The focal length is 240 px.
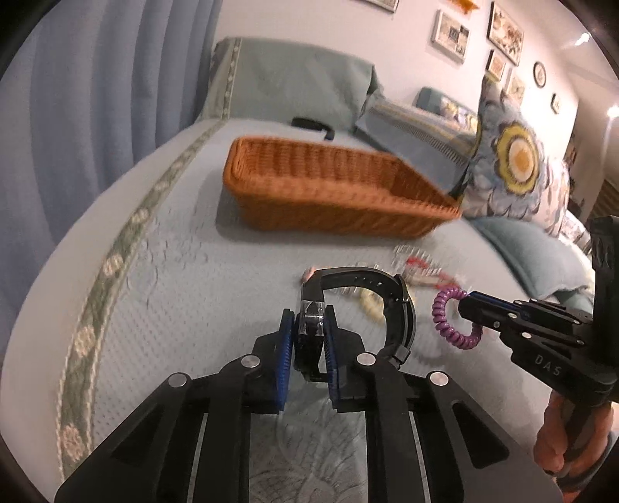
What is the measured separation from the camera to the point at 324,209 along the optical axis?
0.224m

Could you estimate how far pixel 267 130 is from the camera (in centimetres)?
73.6

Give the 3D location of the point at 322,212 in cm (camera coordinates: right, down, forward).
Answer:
(1.3, -4.3, 22.9)

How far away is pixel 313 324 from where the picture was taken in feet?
0.318

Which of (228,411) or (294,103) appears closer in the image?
(228,411)

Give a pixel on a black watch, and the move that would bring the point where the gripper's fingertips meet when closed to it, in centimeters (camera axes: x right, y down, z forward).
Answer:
(391, 306), offset (4.6, -0.7, -0.6)

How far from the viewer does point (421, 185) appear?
334 millimetres

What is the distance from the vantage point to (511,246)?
0.387 meters

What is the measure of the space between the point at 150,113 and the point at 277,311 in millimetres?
699

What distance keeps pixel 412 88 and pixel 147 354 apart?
1.693 meters

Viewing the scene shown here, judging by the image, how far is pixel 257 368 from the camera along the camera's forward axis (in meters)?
0.071

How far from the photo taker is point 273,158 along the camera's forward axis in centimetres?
34.1

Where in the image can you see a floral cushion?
(515, 154)

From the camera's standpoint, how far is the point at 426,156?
24.74 inches

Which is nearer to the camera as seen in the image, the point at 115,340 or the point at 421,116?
the point at 115,340

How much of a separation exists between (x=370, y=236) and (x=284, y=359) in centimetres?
23.5

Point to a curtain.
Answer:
(97, 96)

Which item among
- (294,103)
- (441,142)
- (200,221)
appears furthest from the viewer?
(294,103)

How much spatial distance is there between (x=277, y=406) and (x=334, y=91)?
1248mm

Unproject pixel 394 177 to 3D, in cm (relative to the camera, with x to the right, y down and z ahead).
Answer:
(15.3, -13.9, 38.9)
